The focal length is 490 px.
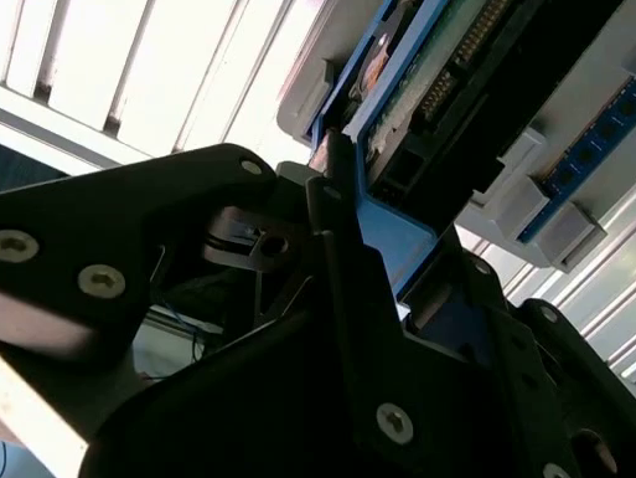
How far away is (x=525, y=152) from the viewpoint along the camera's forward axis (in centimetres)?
26.7

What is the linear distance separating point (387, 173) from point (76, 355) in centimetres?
8.0

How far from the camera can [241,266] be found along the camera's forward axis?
10.6cm

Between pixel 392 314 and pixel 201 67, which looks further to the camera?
pixel 201 67

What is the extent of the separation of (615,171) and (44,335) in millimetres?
307

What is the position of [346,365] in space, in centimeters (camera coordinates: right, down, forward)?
(0.4, 1.8, 7.0)

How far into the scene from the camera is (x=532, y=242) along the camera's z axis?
1.011 feet

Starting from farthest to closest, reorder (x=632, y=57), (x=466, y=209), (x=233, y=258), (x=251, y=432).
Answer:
(x=466, y=209), (x=632, y=57), (x=233, y=258), (x=251, y=432)

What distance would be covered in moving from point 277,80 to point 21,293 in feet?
0.737

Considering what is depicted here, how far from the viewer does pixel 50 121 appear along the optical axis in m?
0.286

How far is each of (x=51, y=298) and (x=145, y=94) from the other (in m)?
0.236

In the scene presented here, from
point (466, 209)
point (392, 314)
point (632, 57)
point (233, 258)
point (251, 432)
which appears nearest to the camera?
point (251, 432)

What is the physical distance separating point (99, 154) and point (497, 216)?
0.244 metres

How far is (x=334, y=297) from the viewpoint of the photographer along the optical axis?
0.081 meters

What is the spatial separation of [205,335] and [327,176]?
1.157 meters

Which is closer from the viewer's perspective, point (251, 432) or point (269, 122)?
point (251, 432)

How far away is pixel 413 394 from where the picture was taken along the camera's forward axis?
0.232ft

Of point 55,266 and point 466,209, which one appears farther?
point 466,209

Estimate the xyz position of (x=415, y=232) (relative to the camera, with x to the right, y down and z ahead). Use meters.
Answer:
(0.025, -0.002, 0.123)

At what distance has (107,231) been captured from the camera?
0.078 m

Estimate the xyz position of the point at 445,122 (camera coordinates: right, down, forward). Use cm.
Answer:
(3.0, -2.7, 11.3)

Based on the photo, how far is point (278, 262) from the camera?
10.9cm

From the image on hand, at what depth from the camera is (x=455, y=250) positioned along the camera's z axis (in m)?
0.126
